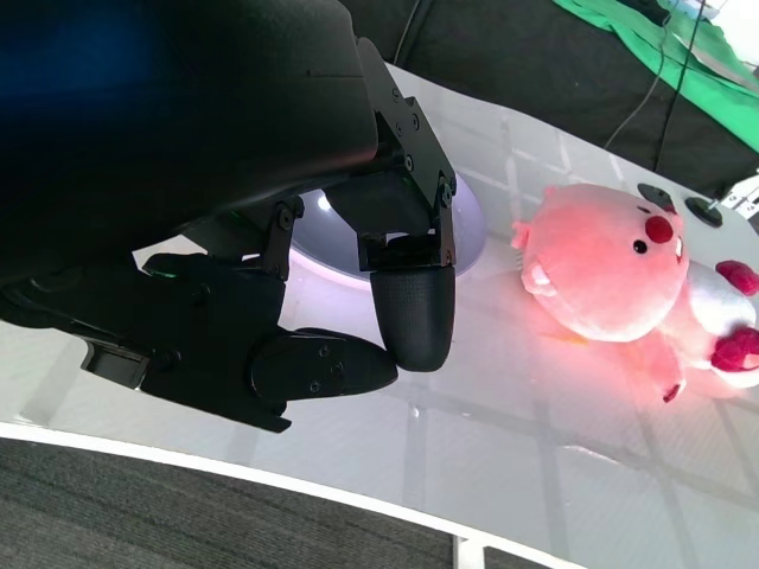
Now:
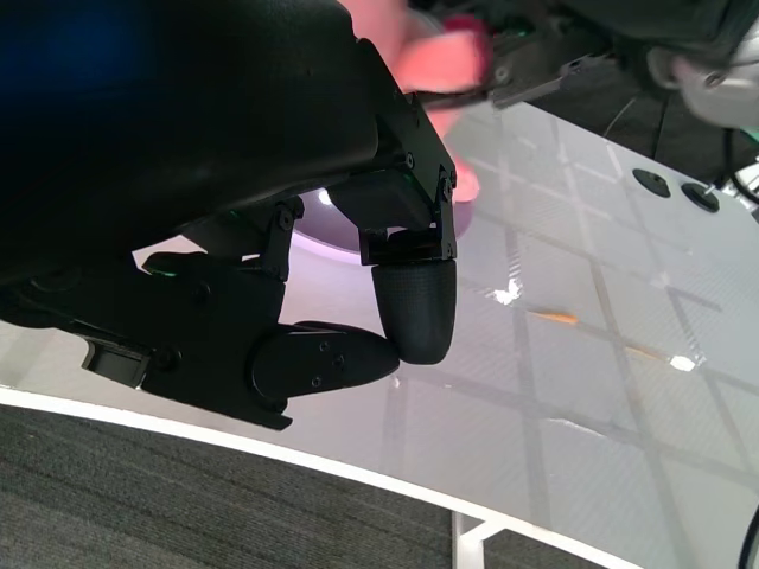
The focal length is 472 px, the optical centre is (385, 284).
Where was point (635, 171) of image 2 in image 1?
[639, 186]
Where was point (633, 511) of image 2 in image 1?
[648, 539]
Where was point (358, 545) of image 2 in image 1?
[360, 553]
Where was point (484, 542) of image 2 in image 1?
[485, 549]
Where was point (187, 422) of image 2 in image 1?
[215, 459]
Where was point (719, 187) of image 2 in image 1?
[720, 199]
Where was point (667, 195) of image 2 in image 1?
[671, 210]
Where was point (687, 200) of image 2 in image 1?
[691, 216]
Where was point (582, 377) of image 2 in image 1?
[595, 402]
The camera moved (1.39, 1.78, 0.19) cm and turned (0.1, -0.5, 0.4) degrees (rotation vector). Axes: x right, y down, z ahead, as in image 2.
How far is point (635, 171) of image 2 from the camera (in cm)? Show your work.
Match in image 1: (639, 186)
Lens distortion: small
Corrected for the turn = (639, 186) rotated by (-0.1, 0.5, -0.4) degrees = (644, 185)
Parallax in y = 185 - 171 = 14 px
Pixels from centre = 185 - 284 = -99 px
Depth = (focal length * move down - pixels from centre * move ahead) / parallax = (472 * 1.78 - (-99) * 0.19) / 14 = (840.16 - (-18.81)) / 14 = 858.97 / 14 = 61.4 cm
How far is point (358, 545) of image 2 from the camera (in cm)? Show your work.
Match in image 1: (360, 553)
Lens distortion: small
Corrected for the turn = (360, 553) rotated by (-0.1, 0.5, -0.4) degrees = (366, 554)
Parallax in y = 554 - 545 = 9 px, too small to triangulate
Estimated depth ≈ 85.6 cm
